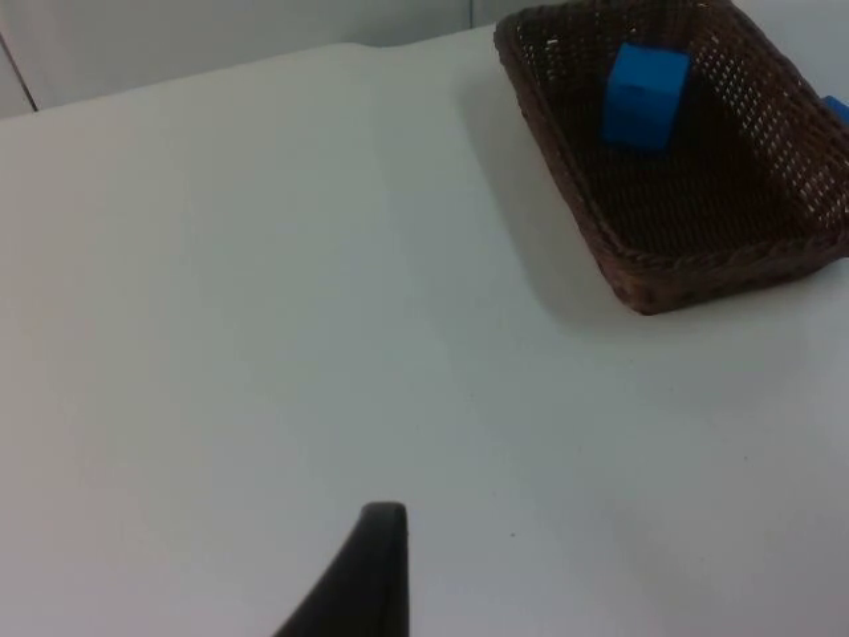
Operator: How wide is the block, for grasping purposes? Use centimeters. Tell me briefly.
Robot: Around 5.0 cm, I'd say.
Operator: I'm trying to figure out if the basket or the block is closer to the camera. Which? Tell me briefly.
Robot: That's the basket.
